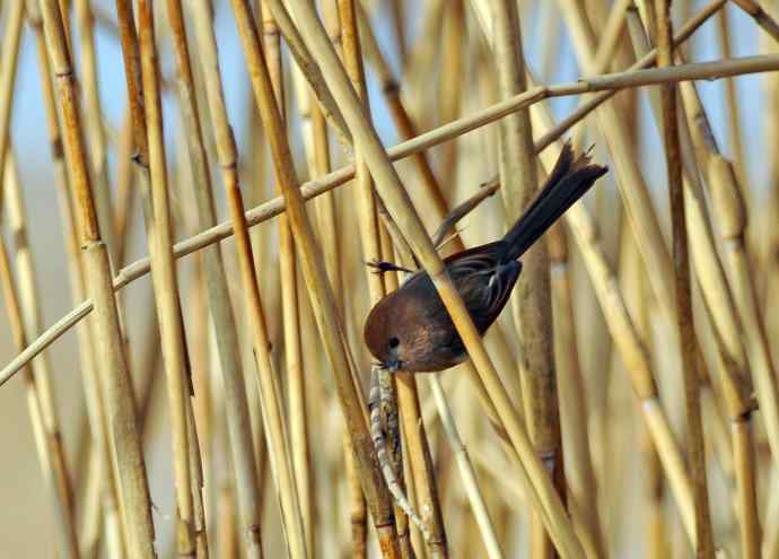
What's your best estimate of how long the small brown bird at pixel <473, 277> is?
5.0 inches
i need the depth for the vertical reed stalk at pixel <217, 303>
23.8 inches
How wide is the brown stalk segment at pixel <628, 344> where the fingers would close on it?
0.4 inches
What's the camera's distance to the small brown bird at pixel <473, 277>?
28.9 inches
